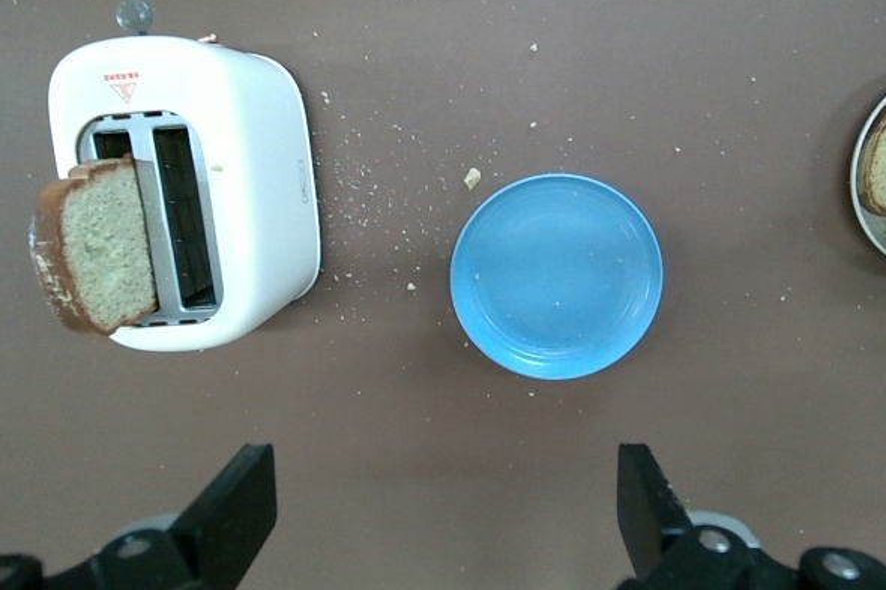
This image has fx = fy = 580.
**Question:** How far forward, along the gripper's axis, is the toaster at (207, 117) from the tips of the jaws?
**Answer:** about 9.2 in

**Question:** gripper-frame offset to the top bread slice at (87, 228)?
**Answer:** left 9.1 in, up 2.0 in, forward 7.5 in

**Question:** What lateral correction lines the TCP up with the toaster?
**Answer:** left 6.9 in

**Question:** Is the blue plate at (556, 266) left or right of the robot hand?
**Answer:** right

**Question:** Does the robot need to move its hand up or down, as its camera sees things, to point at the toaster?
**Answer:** up

